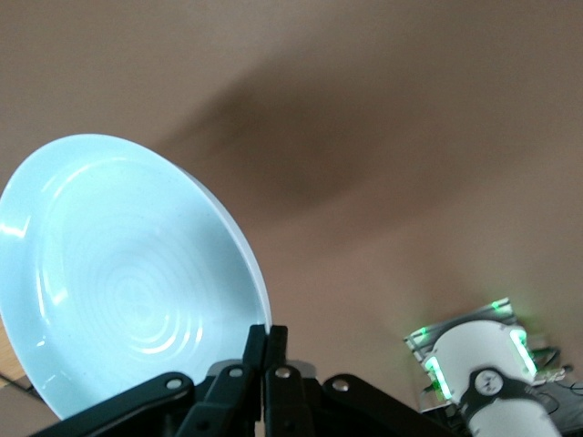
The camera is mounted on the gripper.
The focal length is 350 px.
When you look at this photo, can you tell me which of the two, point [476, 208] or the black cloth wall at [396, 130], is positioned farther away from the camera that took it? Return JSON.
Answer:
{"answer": null}
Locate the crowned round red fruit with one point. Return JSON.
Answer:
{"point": null}
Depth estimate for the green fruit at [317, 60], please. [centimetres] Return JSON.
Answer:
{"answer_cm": null}
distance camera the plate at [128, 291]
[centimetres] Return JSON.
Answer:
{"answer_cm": 20.4}
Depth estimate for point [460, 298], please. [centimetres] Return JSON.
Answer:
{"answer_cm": 61.1}
